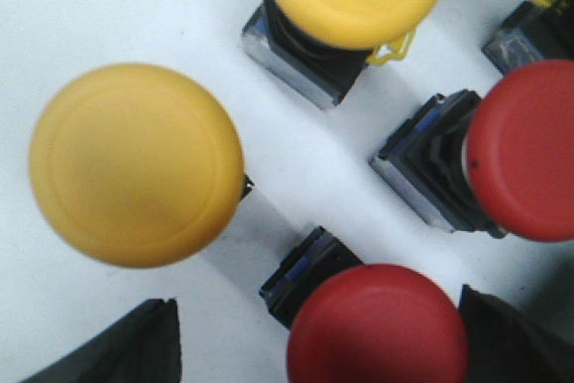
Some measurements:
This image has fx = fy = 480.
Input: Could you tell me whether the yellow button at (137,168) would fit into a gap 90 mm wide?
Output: yes
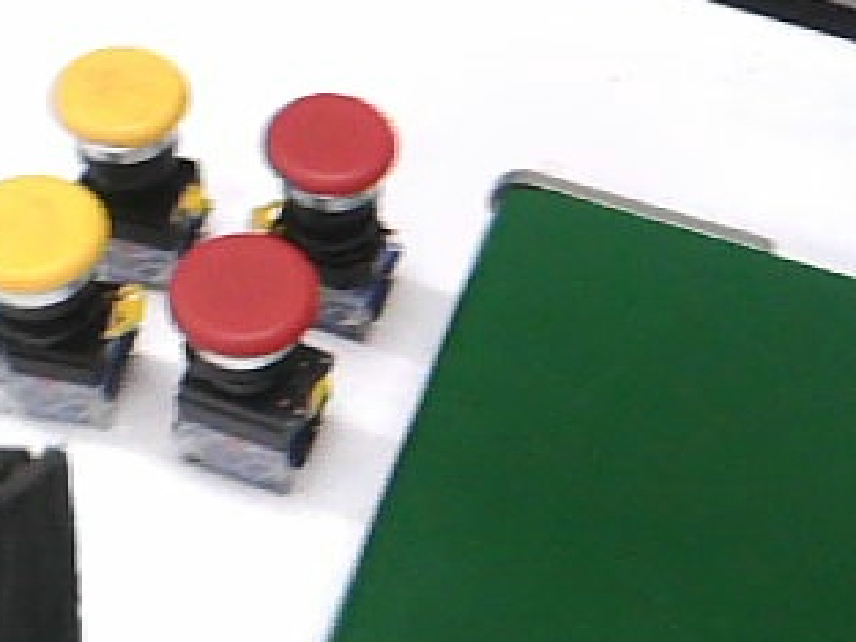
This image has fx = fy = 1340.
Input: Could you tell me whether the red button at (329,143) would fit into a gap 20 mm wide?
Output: no
